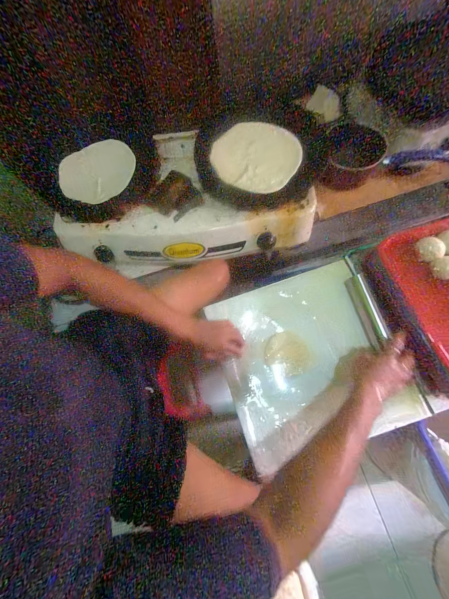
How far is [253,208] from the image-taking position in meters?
0.59

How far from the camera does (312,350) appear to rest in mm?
550

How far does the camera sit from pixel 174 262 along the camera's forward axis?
65.2 centimetres

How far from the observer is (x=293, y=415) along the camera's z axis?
20.35 inches

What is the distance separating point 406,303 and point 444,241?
16.0cm

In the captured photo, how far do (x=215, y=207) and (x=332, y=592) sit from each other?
1.21 metres

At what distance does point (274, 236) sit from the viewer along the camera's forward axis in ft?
2.01

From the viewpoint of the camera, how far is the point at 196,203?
615 millimetres

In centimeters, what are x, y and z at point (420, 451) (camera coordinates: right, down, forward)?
(54.9, 42.5, 67.5)

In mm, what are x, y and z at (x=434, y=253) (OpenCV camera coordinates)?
(464, -102, 529)

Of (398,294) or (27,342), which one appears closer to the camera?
(27,342)

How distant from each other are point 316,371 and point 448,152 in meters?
0.64

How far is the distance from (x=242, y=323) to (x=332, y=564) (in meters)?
0.88

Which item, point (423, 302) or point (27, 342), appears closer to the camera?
point (27, 342)

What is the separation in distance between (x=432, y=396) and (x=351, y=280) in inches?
11.20

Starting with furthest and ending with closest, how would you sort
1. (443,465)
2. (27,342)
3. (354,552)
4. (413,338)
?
(354,552), (443,465), (413,338), (27,342)

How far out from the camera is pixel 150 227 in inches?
23.90

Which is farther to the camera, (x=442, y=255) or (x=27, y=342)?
(x=442, y=255)

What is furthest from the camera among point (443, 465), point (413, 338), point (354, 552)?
point (354, 552)

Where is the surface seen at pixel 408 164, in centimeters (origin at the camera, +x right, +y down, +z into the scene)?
(49.3, -36.2, 63.8)

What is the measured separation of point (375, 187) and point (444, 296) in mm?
352

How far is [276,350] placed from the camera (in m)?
0.56

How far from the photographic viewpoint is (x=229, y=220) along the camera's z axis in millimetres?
596
